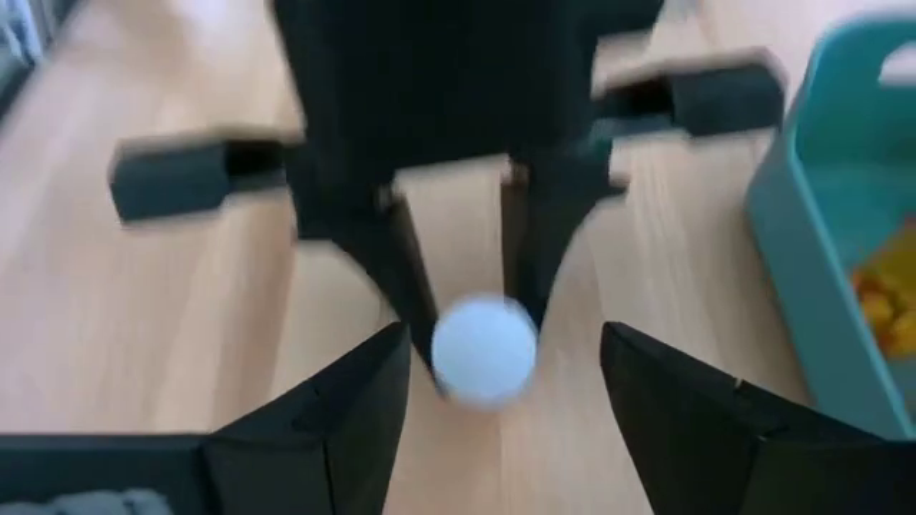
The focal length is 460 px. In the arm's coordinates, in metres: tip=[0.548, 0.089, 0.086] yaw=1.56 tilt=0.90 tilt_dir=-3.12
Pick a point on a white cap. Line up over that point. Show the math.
White cap: at (484, 336)
Going straight down, the gripper lands at: (504, 347)
Error right in the image ≈ -0.005 m
Error up in the image ≈ 0.003 m
Image right, in the arm's axes = (cos(yaw), sin(yaw)) = (cos(1.56), sin(1.56)) = (0.011, 1.000)
Image up, in the arm's axes = (-sin(yaw), cos(yaw)) = (-1.000, 0.011)
Move = error right × image right + error up × image up = -0.005 × (0.011, 1.000) + 0.003 × (-1.000, 0.011) = (-0.003, -0.005) m
New position = tip + move = (0.548, 0.089) + (-0.003, -0.005) = (0.545, 0.084) m
Length of the move = √((-0.003)² + (-0.005)²) = 0.006 m
Lined up to begin with (within 0.02 m)? 0.006 < 0.02, so yes
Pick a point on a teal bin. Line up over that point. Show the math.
Teal bin: at (832, 192)
Going straight down, the gripper lands at: (504, 347)
Error right in the image ≈ 0.170 m
Error up in the image ≈ 0.105 m
Image right, in the arm's axes = (cos(yaw), sin(yaw)) = (cos(1.56), sin(1.56)) = (0.011, 1.000)
Image up, in the arm's axes = (-sin(yaw), cos(yaw)) = (-1.000, 0.011)
Move = error right × image right + error up × image up = 0.170 × (0.011, 1.000) + 0.105 × (-1.000, 0.011) = (-0.103, 0.171) m
New position = tip + move = (0.548, 0.089) + (-0.103, 0.171) = (0.445, 0.260) m
Length of the move = √((-0.103)² + 0.171²) = 0.200 m
Lined up to begin with (within 0.02 m)? 0.200 ≥ 0.02, so no
